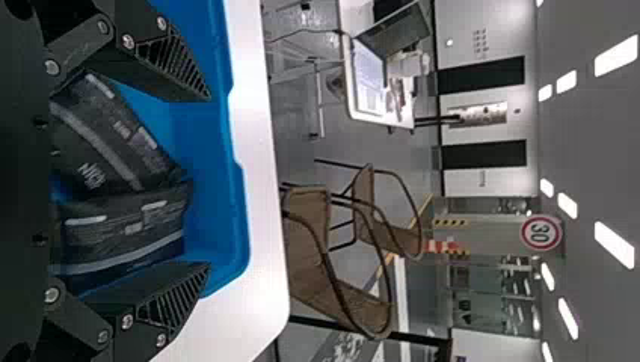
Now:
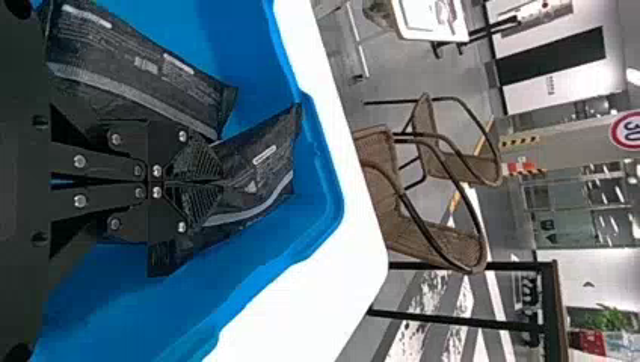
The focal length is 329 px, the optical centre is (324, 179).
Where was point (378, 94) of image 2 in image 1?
[329, 154]
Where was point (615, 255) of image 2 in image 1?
[518, 344]
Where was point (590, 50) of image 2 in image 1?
[516, 156]
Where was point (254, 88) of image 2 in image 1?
[197, 150]
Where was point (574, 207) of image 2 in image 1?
[489, 292]
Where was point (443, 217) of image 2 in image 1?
[368, 282]
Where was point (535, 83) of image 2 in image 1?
[470, 173]
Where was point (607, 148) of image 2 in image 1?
[518, 244]
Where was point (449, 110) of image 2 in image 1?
[390, 183]
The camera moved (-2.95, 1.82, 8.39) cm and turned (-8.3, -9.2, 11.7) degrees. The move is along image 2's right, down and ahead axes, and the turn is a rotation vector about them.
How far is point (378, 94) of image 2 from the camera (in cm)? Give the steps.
Match in image 1: (329, 154)
Lens distortion: small
With the camera's turn undone = (329, 154) rotated by (8.3, 9.2, -11.7) degrees = (372, 99)
Disparity in x = 372 - 378 = -6 px, too small to triangulate
Estimated depth: about 242.4 cm
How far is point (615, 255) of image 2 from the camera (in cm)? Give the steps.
Match in image 1: (518, 344)
Lens distortion: small
With the camera's turn undone = (518, 344) rotated by (8.3, 9.2, -11.7) degrees = (612, 254)
Disparity in x = 612 - 615 = -3 px, too small to triangulate
Estimated depth: about 608.5 cm
